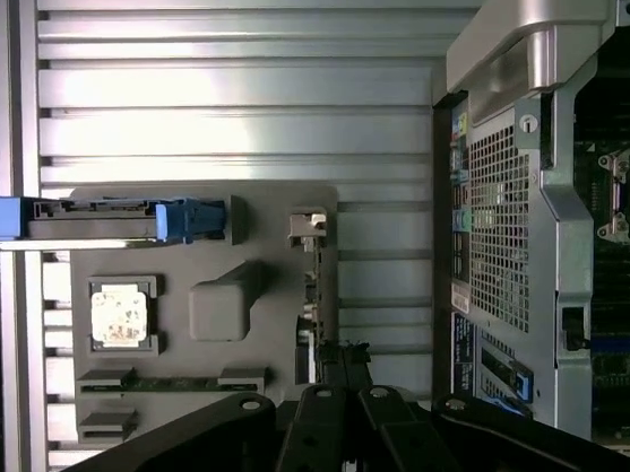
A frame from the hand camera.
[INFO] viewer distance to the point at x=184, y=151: 0.362 m
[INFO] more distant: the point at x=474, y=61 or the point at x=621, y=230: the point at x=621, y=230
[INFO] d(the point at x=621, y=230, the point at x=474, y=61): 0.193 m
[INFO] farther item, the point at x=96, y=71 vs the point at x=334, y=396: the point at x=96, y=71
